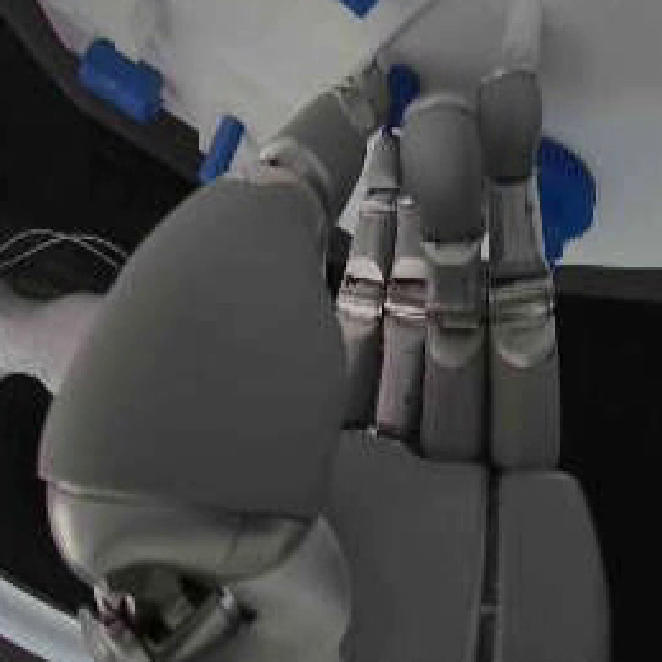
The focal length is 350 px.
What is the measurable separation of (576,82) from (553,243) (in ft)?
0.179

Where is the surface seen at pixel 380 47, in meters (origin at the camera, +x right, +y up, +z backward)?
(0.018, 0.073, -0.096)

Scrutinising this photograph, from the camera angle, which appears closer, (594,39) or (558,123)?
(594,39)

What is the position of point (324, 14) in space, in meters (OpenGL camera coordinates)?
(-0.001, 0.082, -0.092)

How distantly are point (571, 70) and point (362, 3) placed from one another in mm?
62

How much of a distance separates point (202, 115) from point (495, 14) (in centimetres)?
22.7

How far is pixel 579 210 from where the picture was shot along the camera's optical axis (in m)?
0.105

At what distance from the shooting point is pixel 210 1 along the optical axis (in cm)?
11.1

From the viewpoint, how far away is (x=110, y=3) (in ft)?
0.399

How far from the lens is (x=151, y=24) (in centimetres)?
12.6

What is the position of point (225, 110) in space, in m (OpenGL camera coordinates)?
(-0.071, 0.116, -0.203)

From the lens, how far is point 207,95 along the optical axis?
0.644 ft

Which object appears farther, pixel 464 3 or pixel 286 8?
pixel 286 8

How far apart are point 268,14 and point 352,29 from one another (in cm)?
3.7

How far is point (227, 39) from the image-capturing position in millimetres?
131

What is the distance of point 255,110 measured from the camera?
0.183 m

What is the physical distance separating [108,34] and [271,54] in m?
0.119

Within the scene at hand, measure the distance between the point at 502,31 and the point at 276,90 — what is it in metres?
0.116

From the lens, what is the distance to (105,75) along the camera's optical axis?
7.17 inches

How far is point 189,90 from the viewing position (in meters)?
0.203
